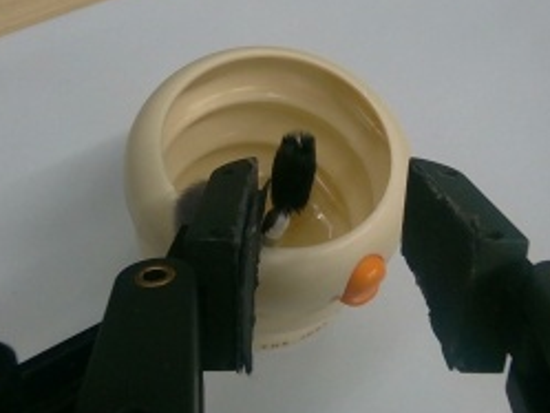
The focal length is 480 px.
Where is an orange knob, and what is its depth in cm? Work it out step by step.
Position in the image: (363, 279)
Edges: (353, 305), (378, 255)
Size in pixels = √((378 − 353)² + (305 − 255)²) = 56 px
True size ≈ 1.8 cm
Depth = focal length × true size / size in pixels = 480 × 1.8 / 56 = 15.4 cm
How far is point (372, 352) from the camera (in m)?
0.226
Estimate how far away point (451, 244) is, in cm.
8.2
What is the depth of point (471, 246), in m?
0.075
